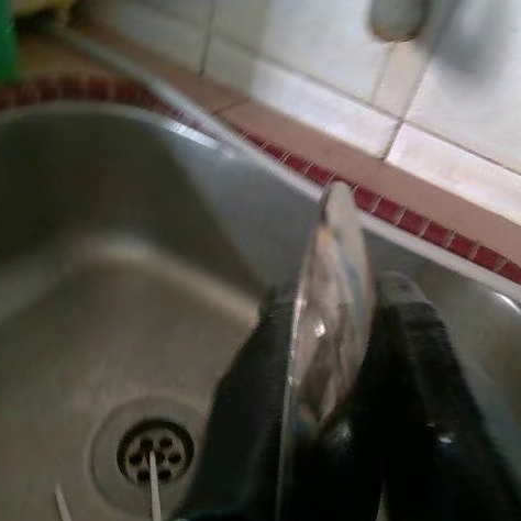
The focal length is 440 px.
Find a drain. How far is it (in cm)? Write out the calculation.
Pixel: (161, 436)
Edges: (118, 452), (192, 452)
Size in the image = 192 - 118 = 74 px
Real size ~ 4.8 cm
Depth = focal length * real size / size in the image = 440 * 4.8 / 74 = 28.5 cm
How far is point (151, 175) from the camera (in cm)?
35.6
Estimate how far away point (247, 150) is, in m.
0.32
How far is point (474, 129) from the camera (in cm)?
32.9
